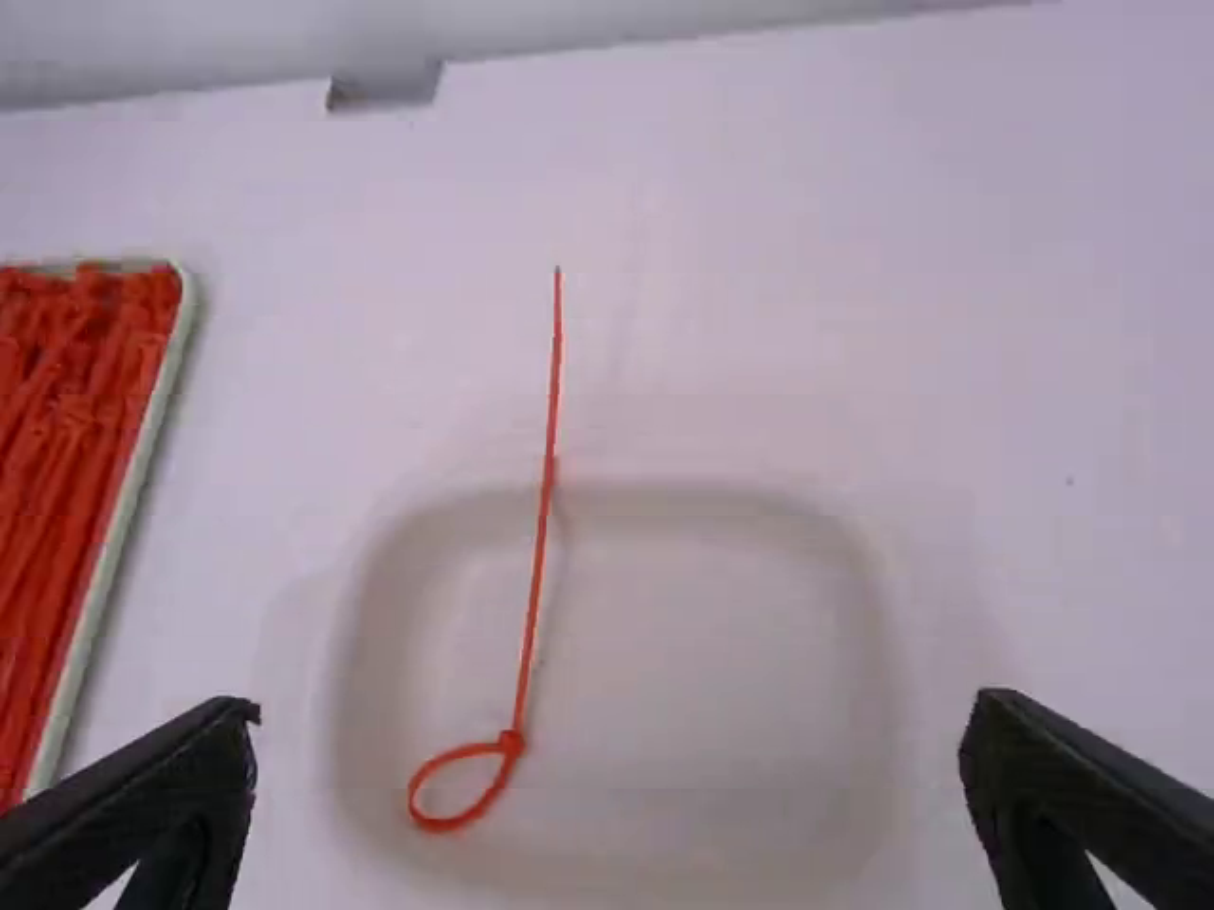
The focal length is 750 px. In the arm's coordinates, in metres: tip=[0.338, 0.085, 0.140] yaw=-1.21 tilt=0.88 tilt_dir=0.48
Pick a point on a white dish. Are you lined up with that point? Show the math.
White dish: at (837, 569)
Spot straight below the gripper: (690, 772)
Offset right in the image: about 0.054 m
Offset up in the image: about 0.065 m
Image right, in the arm's axes = (cos(yaw), sin(yaw)) = (cos(-1.21), sin(-1.21)) = (0.353, -0.936)
Image up, in the arm's axes = (-sin(yaw), cos(yaw)) = (0.936, 0.353)
Move = offset right * image right + offset up * image up = 0.054 * (0.353, -0.936) + 0.065 * (0.936, 0.353) = (0.080, -0.028) m
Goal = tip + move = (0.338, 0.085) + (0.080, -0.028) = (0.418, 0.057) m
Distance to move = sqrt(0.080^2 + (-0.028)^2) = 0.085 m
Lined up (within 0.02 m)? 0.085 >= 0.02, so no
